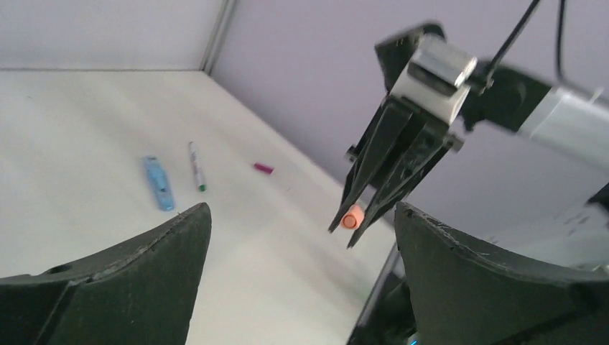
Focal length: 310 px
Q1. Is the white marker pen found on the right side of the jaws from the camera's view?
[A] Yes
[B] No
A1. [B] No

Q2. The short salmon-orange pen cap sideways from the fingers: how far?
[A] 3.4 centimeters to the left
[B] 3.4 centimeters to the right
A2. [B] 3.4 centimeters to the right

